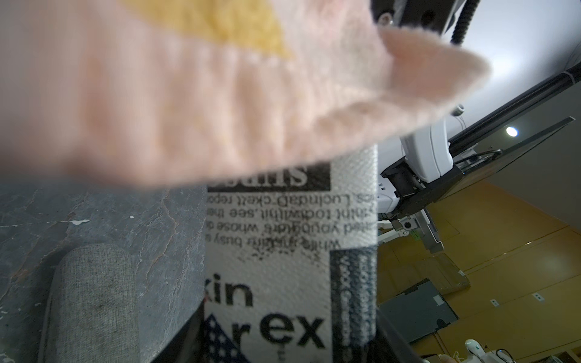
The grey oval pouch located at (91, 299) is how far from the camera?
A: 0.27 m
B: 0.08 m
C: 0.12 m
D: 0.18 m
Answer:
D: 0.18 m
please estimate depth for the spot at (127, 307)
A: 0.20 m
B: 0.11 m
C: 0.06 m
Answer:
A: 0.20 m
Along the viewing direction, how far away is the spot at (511, 104)?
A: 0.29 m
B: 0.40 m
C: 0.57 m
Answer:
C: 0.57 m
The spot at (74, 324) or the spot at (501, 22): which one is farther away from the camera?
A: the spot at (74, 324)
B: the spot at (501, 22)
Answer:
B: the spot at (501, 22)
